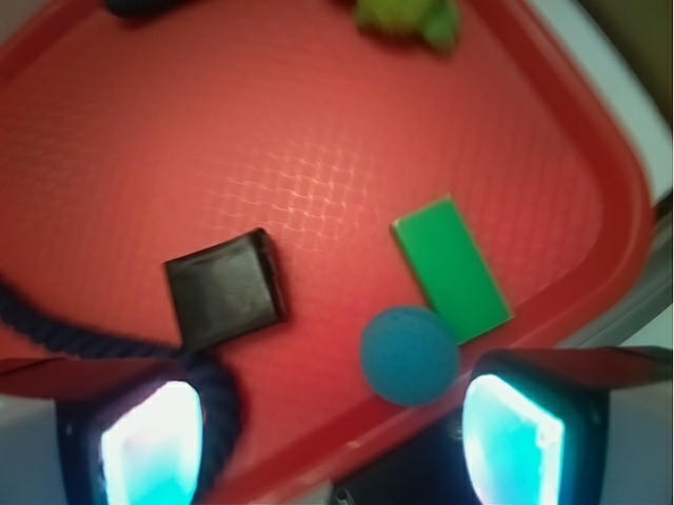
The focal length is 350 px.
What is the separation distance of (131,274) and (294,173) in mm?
99

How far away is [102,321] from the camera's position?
0.575 ft

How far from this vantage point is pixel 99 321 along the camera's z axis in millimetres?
175

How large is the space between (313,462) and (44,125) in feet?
0.754

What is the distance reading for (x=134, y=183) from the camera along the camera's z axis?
179mm

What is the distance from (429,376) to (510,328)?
0.162ft

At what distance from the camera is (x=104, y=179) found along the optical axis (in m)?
0.181

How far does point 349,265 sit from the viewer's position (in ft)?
0.554

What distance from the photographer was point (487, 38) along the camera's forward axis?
172 mm

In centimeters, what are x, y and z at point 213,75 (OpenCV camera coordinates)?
(-5.7, -9.7, 18.0)

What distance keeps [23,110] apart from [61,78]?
31 mm

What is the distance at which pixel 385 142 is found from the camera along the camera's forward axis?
17.2 centimetres

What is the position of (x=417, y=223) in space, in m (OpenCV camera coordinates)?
(0.044, -0.015, 0.156)

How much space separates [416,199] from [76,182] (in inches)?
7.12

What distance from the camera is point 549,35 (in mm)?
155

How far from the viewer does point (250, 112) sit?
0.178m

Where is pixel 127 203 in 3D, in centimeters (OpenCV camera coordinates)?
(-10.1, -2.8, 17.9)
